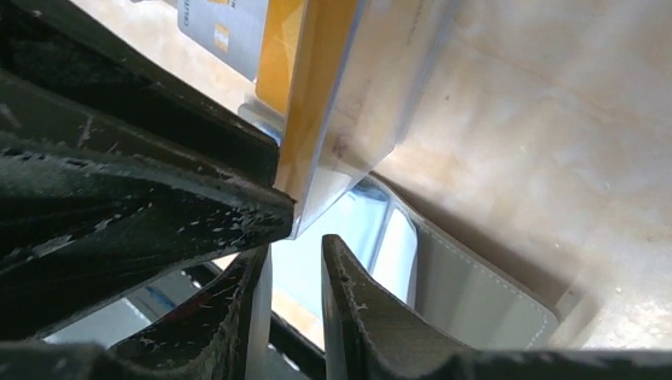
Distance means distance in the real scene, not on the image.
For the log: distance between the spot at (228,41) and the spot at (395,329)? I'd say 16.0 cm.
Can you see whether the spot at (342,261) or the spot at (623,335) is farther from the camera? The spot at (623,335), I'd say.
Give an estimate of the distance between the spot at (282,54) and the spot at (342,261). About 9.4 cm apart.
